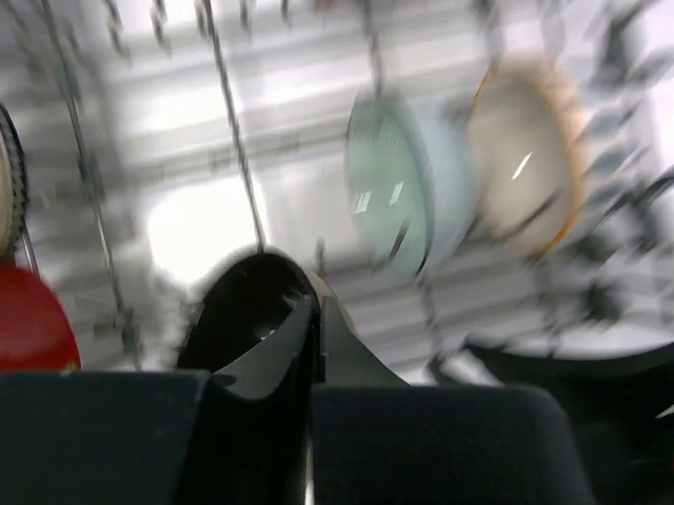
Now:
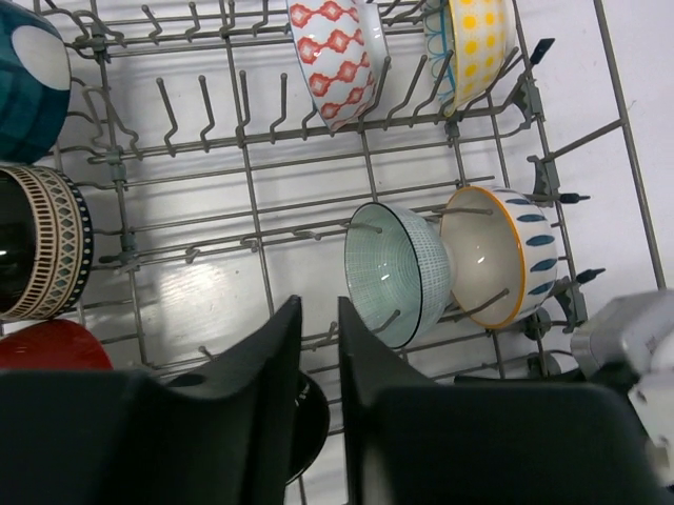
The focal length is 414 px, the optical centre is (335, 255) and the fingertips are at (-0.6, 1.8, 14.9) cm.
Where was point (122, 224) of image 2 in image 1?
[78, 145]
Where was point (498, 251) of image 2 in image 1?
[540, 156]
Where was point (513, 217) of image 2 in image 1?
[561, 107]
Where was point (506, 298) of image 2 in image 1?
[548, 218]
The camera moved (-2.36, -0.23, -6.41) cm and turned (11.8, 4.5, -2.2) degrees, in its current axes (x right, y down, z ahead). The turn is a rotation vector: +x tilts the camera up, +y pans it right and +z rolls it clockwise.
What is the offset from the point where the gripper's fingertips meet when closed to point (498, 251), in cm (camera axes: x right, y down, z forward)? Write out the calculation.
Same point in image 1: (540, 156)
Lens distortion: small
Corrected for the turn = (540, 156) rotated by (-11.8, -4.5, 2.2) degrees = (498, 252)
Disparity in y = 252 - 251 = 1 px, too small to triangulate
Depth by eye: about 31.2 cm
Right of the camera: about 12.4 cm
Down from the camera: about -0.2 cm
From the fingertips = (right, down, depth) - fingertips = (12.4, -0.2, 31.2) - (-0.6, 1.8, 14.9) = (13.0, -2.0, 16.3) cm
Between the fingers? no
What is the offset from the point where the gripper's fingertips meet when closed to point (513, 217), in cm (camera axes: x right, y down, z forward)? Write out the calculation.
Same point in image 1: (561, 107)
Lens distortion: too large to triangulate
Depth by eye: about 28.2 cm
Right of the camera = (x - centre x) * depth / focal length = (513 - 335) * 28.2 / 414 = 12.1 cm
Down from the camera = (y - centre y) * depth / focal length = (217 - 255) * 28.2 / 414 = -2.6 cm
From the fingertips = (right, down, depth) - fingertips = (12.1, -2.6, 28.2) - (-0.6, 1.8, 14.9) = (12.7, -4.4, 13.3) cm
Between the fingers? no
